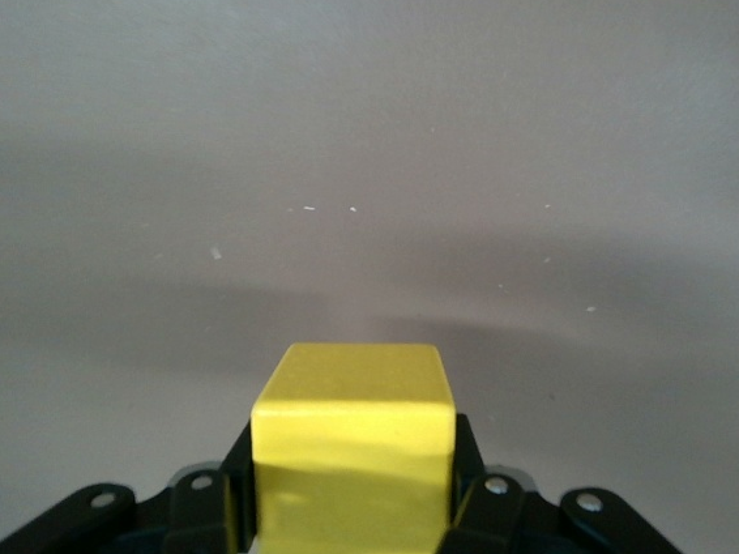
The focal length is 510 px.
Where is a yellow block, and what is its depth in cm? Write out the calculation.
Pixel: (355, 418)
Edge pixels: (253, 456), (451, 456)
Span in pixels = 451 - 253 = 198 px
Physical span ≈ 4.9 cm
Depth = focal length * physical span / span in pixels = 510 * 4.9 / 198 = 12.6 cm
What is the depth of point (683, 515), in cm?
28.2
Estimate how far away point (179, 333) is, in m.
0.266
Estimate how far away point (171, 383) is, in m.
0.273
